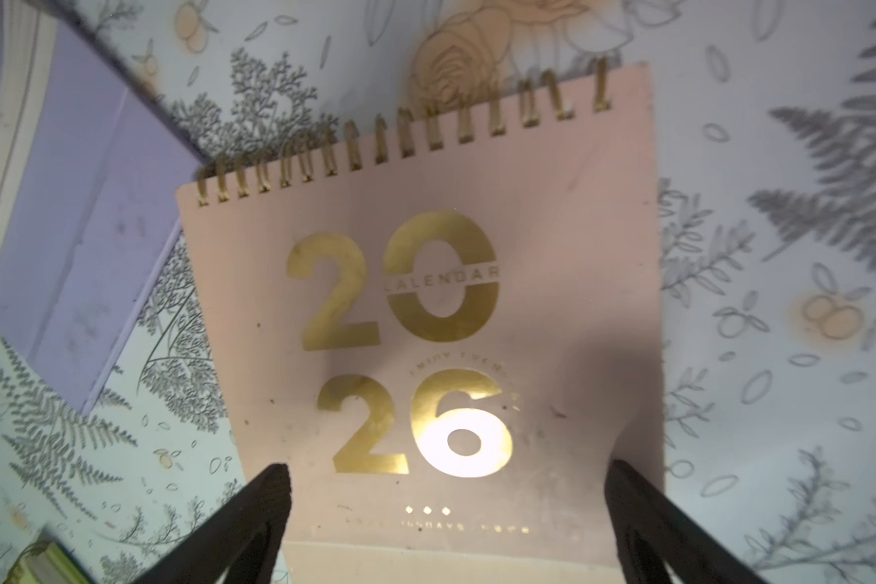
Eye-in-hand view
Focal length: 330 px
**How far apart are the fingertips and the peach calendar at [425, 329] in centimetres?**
Around 4.1 cm.

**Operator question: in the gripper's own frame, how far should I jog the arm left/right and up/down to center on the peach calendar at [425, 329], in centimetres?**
Left 0.6 cm and up 3.5 cm.

